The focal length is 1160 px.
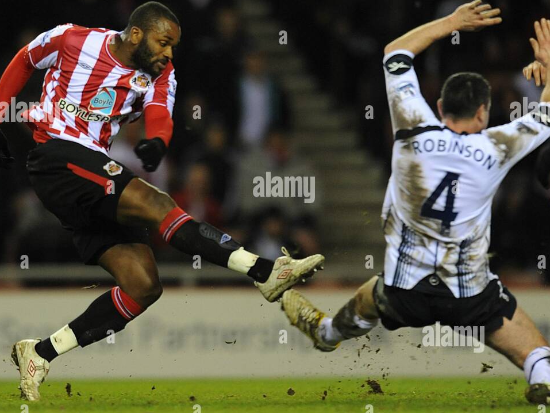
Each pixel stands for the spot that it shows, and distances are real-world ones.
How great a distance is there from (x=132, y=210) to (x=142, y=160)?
0.28 meters

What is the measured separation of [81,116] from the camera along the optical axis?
6.57 meters

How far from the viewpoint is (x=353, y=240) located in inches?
477

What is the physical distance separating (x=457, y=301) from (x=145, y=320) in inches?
173

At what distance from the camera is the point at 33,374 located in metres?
6.66

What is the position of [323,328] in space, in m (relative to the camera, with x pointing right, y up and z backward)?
(0.28, -0.70, -6.63)

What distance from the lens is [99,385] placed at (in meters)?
8.54

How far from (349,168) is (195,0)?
2636mm

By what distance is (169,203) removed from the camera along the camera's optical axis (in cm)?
628

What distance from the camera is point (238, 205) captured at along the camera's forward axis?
11.1m

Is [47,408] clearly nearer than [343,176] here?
Yes

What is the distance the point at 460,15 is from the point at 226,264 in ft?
5.88

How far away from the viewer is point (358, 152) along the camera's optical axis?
12982 millimetres

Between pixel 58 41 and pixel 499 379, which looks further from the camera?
pixel 499 379

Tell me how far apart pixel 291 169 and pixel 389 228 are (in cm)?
551

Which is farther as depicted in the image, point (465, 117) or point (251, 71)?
point (251, 71)

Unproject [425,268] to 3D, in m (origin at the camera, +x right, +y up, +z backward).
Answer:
(0.77, -0.32, -5.97)

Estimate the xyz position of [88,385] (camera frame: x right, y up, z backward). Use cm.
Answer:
(-139, -133, -864)

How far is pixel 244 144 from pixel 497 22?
18.8ft

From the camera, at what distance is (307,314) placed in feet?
21.9

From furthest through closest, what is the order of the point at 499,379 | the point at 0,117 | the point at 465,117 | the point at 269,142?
the point at 269,142, the point at 499,379, the point at 0,117, the point at 465,117

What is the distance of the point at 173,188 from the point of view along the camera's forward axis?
1102cm

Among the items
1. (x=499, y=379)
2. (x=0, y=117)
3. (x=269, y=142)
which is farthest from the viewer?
(x=269, y=142)
